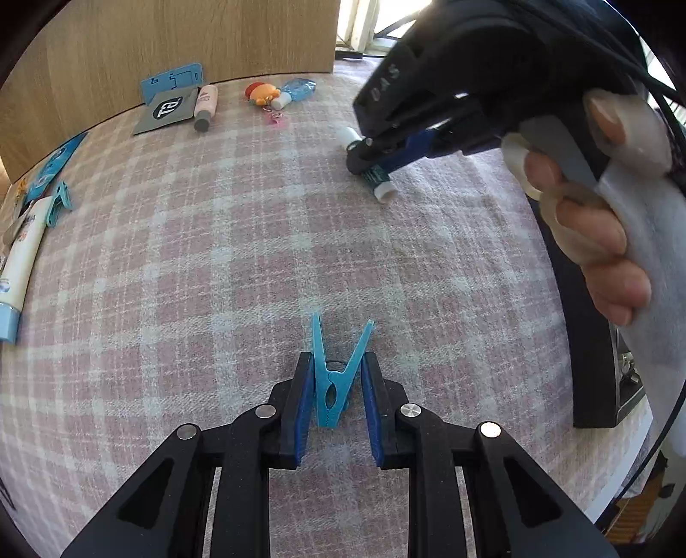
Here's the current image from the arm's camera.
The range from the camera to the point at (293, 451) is 0.064 meters.
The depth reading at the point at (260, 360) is 0.124 meters.
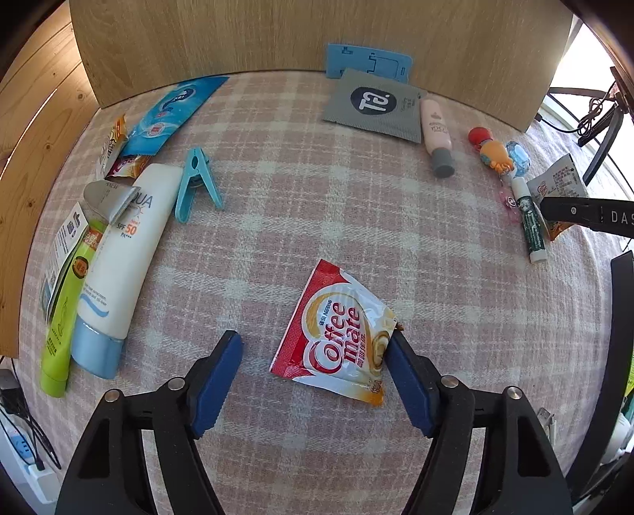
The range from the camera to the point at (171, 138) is 0.146 meters.
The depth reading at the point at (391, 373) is 0.097 meters.
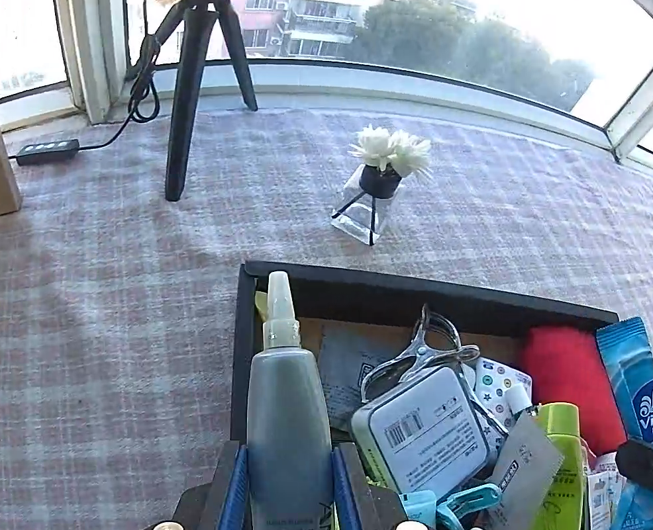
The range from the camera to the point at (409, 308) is 0.260 meters.
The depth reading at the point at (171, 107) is 0.343 meters.
